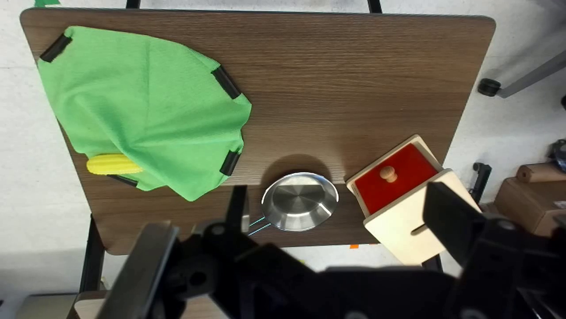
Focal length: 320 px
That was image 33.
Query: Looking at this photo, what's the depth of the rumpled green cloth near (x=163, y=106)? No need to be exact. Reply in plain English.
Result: It's 18 inches away.
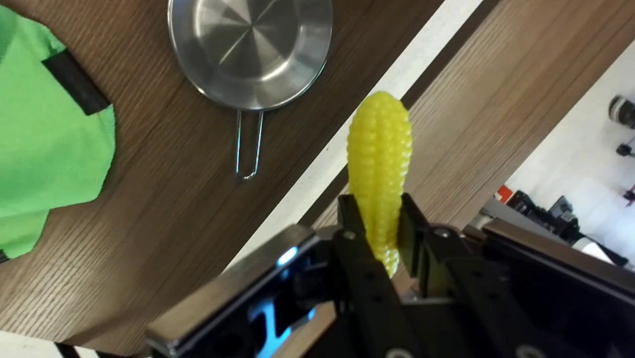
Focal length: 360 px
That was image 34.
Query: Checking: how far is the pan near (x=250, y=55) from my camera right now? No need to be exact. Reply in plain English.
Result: Roughly 13 inches from the viewpoint.
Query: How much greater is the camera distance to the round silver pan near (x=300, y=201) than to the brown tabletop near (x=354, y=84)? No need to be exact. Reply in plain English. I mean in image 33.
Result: Around 5 inches deeper.
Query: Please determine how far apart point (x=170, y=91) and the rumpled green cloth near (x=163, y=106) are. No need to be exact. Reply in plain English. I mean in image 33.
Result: I'd say 1 inch.
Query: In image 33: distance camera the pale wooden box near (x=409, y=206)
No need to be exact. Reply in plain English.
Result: Roughly 18 inches from the viewpoint.
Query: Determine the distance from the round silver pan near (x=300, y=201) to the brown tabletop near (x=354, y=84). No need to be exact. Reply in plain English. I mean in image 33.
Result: About 9 inches.
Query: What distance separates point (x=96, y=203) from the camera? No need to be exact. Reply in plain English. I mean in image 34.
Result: It's roughly 13 inches from the lens.
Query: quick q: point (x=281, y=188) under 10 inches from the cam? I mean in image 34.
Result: Nope
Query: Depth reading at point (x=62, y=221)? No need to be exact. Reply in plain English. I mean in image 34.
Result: It's about 13 inches away.
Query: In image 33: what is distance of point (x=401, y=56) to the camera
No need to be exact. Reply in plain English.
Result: About 18 inches from the camera.
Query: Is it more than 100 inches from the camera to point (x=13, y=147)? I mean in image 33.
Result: Nope
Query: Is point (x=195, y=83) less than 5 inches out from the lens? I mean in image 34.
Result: Nope
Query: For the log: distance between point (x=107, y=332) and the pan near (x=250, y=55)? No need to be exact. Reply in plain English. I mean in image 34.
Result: About 13 inches.
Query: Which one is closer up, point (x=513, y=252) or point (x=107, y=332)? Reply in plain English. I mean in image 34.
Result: Point (x=513, y=252) is closer to the camera.
